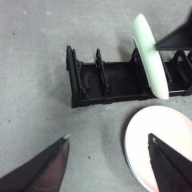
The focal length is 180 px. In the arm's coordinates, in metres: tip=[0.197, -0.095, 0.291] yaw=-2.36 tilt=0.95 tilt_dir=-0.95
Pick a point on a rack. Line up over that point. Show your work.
Rack: pixel (114, 84)
Where the gripper would land: (79, 188)
Offset right in the picture ≈ 0.067 m
Offset up in the picture ≈ 0.239 m
Picture right, in the arm's axes = (cos(yaw), sin(yaw)) = (cos(-2.36), sin(-2.36)) = (-0.710, -0.704)
Picture up, in the arm's axes = (-sin(yaw), cos(yaw)) = (0.704, -0.710)
Move = offset right × picture right + offset up × picture up = 0.067 × (-0.710, -0.704) + 0.239 × (0.704, -0.710) = (0.121, -0.217) m
Goal = tip + move = (0.197, -0.095) + (0.121, -0.217) = (0.318, -0.312) m
Length of the move = √(0.121² + (-0.217)²) = 0.248 m
Lined up already (within 0.02 m)? 0.248 ≥ 0.02, so no
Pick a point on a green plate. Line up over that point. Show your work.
Green plate: pixel (149, 60)
Where the gripper would land: (79, 188)
Offset right in the picture ≈ 0.098 m
Offset up in the picture ≈ 0.192 m
Picture right, in the arm's axes = (cos(yaw), sin(yaw)) = (cos(-2.36), sin(-2.36)) = (-0.710, -0.704)
Picture up, in the arm's axes = (-sin(yaw), cos(yaw)) = (0.704, -0.710)
Move = offset right × picture right + offset up × picture up = 0.098 × (-0.710, -0.704) + 0.192 × (0.704, -0.710) = (0.066, -0.205) m
Goal = tip + move = (0.197, -0.095) + (0.066, -0.205) = (0.263, -0.300) m
Length of the move = √(0.066² + (-0.205)²) = 0.215 m
Lined up already (within 0.02 m)? 0.215 ≥ 0.02, so no
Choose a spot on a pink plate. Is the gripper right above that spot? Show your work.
Pink plate: pixel (170, 140)
Where the gripper would land: (79, 188)
Offset right in the picture ≈ 0.208 m
Offset up in the picture ≈ 0.108 m
Picture right, in the arm's axes = (cos(yaw), sin(yaw)) = (cos(-2.36), sin(-2.36)) = (-0.710, -0.704)
Picture up, in the arm's axes = (-sin(yaw), cos(yaw)) = (0.704, -0.710)
Move = offset right × picture right + offset up × picture up = 0.208 × (-0.710, -0.704) + 0.108 × (0.704, -0.710) = (-0.072, -0.223) m
Goal = tip + move = (0.197, -0.095) + (-0.072, -0.223) = (0.125, -0.318) m
Length of the move = √((-0.072)² + (-0.223)²) = 0.234 m
Lined up (within 0.02 m)? 0.234 ≥ 0.02, so no
